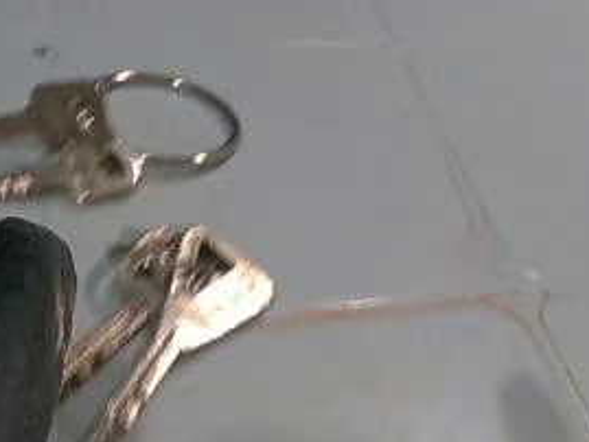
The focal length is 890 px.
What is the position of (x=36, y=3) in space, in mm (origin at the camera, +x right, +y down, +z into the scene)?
(-70, -59, 238)

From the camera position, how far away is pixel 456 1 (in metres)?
0.312

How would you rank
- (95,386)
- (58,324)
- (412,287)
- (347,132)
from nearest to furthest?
(58,324)
(95,386)
(412,287)
(347,132)

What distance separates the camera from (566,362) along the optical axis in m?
0.175

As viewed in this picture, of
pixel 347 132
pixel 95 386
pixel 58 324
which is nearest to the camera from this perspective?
pixel 58 324

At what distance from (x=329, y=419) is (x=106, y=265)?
0.050 m

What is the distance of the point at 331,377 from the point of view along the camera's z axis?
15.8 cm

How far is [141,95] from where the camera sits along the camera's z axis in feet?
0.699

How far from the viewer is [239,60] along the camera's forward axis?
23.9 centimetres

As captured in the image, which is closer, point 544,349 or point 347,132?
point 544,349

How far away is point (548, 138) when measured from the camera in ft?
0.806

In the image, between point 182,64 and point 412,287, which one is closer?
point 412,287

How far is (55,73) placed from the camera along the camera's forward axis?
21.3cm

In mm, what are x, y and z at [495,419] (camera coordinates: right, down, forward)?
(36, 36, 159)

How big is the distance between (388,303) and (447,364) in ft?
0.057

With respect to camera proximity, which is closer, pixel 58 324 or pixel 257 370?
pixel 58 324

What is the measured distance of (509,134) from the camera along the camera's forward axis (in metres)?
0.243

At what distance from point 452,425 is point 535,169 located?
9.7cm

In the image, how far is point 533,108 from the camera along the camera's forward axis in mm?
258

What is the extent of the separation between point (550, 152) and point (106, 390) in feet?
0.481

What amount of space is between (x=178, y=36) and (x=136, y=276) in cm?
9.9

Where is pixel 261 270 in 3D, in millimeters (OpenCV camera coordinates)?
(-6, 10, 175)

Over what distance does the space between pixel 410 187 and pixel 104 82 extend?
78mm
